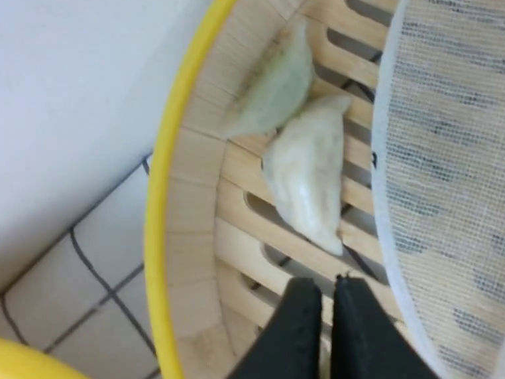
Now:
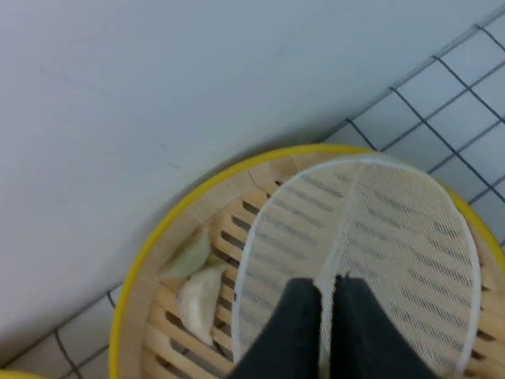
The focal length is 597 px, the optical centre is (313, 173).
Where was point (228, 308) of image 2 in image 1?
[364, 182]
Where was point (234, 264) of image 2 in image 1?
[363, 94]
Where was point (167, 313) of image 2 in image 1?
[249, 197]
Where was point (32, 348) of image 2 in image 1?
[38, 262]
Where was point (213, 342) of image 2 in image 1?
[344, 249]
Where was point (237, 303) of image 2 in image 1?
[380, 171]
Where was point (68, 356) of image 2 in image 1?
[97, 272]
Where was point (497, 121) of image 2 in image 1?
out of view
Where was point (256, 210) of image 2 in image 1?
out of view
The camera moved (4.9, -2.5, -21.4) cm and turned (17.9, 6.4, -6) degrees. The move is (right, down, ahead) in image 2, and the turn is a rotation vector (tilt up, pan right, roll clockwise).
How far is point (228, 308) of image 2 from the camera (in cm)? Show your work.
Same point in image 1: (364, 182)
Lens distortion: small
Without the rotation = (364, 182) rotated by (-17.9, -6.4, 6) degrees = (286, 377)
Disparity in y = 377 - 308 = 69 px
Pixels from centre = 377 - 173 = 204 px
Depth = (focal length * move down - pixels from centre * move ahead) / disparity = (597 * (-2.5) - 204 * (-21.4)) / 69 = (-1492.5 - (-4365.6)) / 69 = 2873.1 / 69 = 41.6 cm
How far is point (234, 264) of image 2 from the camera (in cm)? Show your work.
Same point in image 1: (363, 94)
Lens distortion: small
Without the rotation = (363, 94) rotated by (-17.9, -6.4, 6) degrees = (294, 284)
Disparity in x = 294 - 234 = 60 px
Pixels from centre = 294 - 313 = -19 px
Depth = (focal length * move right - pixels from centre * move ahead) / disparity = (597 * 4.9 - (-19) * (-21.4)) / 60 = (2925.3 - 406.6) / 60 = 2518.7 / 60 = 42.0 cm
